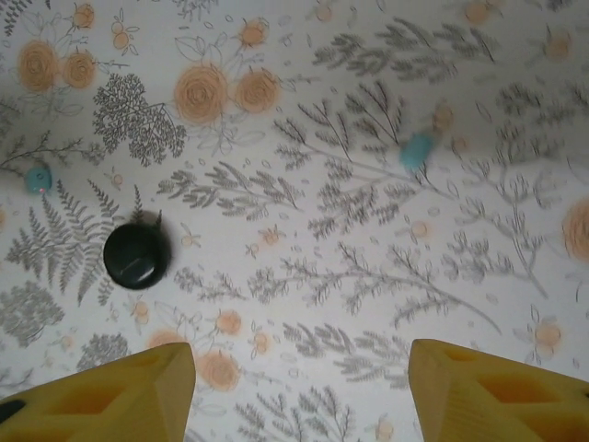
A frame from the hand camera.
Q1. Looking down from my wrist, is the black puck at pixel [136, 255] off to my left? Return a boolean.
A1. true

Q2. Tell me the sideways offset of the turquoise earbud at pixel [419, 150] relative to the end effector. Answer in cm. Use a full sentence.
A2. With respect to the gripper tips, the lateral displacement of the turquoise earbud at pixel [419, 150] is 7.0 cm to the right.

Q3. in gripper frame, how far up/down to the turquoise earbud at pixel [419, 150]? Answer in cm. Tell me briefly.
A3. It's 2.1 cm up in the gripper's frame.

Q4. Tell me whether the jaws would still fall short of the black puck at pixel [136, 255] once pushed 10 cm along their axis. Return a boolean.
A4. true

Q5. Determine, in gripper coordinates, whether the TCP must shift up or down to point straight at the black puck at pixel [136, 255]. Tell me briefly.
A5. Go down.

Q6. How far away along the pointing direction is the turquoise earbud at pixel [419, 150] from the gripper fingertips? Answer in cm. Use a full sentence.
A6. Counting only the direction the gripper points, the turquoise earbud at pixel [419, 150] is ahead of the jaw tips by 13.3 cm.

